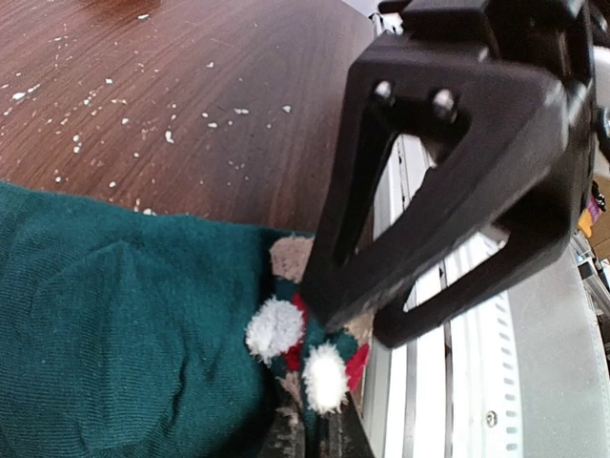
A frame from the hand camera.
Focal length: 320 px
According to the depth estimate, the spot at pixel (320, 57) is 0.239 m from the camera.
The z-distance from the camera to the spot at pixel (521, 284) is 0.244 m.
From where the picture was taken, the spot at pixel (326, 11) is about 0.327 m away.
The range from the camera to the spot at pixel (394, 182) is 0.202 m.
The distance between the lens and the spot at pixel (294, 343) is 0.087 m.
